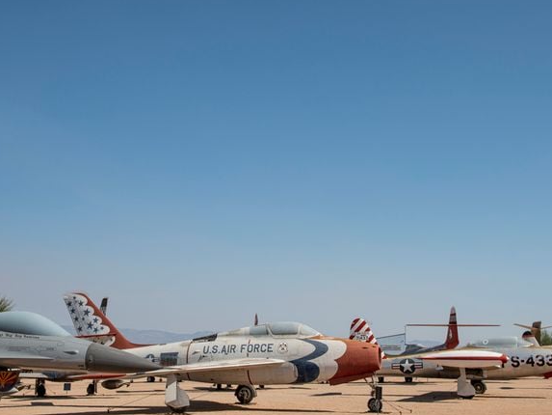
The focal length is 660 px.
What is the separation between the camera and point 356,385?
1289 inches

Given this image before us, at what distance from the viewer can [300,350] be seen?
741 inches

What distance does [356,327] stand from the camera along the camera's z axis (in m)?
36.8

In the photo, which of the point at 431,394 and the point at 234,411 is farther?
the point at 431,394

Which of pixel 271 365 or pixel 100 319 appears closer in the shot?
pixel 271 365

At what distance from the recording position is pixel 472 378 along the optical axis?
972 inches

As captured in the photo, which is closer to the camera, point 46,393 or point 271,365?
point 271,365

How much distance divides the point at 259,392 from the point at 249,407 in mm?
8056

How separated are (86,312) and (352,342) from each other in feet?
37.7

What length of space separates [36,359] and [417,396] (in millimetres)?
15285

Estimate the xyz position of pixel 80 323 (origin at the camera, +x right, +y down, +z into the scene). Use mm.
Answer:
(-7584, 4501, 25571)

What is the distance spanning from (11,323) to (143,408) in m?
6.41

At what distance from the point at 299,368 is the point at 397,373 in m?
9.71

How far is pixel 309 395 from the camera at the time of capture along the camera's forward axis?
80.7 ft

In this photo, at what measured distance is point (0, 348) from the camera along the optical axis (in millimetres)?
13167

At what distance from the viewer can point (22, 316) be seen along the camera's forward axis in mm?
13834

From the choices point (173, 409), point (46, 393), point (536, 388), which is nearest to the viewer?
point (173, 409)

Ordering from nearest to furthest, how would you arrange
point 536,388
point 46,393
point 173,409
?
point 173,409 < point 46,393 < point 536,388

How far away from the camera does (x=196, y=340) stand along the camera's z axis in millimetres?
21000

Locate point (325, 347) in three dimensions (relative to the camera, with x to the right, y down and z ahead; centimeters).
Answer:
(137, 394, 1875)

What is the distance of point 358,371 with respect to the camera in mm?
18492

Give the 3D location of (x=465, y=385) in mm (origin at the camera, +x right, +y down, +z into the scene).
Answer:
(6449, 6046, 22873)

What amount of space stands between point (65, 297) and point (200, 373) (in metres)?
9.68
